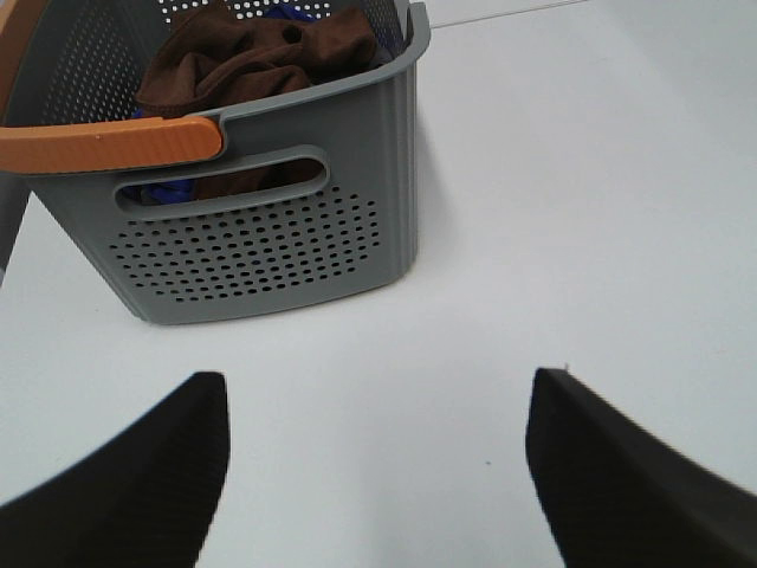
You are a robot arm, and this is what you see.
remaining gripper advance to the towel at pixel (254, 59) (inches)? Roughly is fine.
~14 inches.
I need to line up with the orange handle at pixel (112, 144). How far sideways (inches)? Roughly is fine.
Left: 5 inches.
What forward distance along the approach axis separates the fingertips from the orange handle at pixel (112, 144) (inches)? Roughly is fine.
~8 inches.
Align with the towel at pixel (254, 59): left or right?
Left.
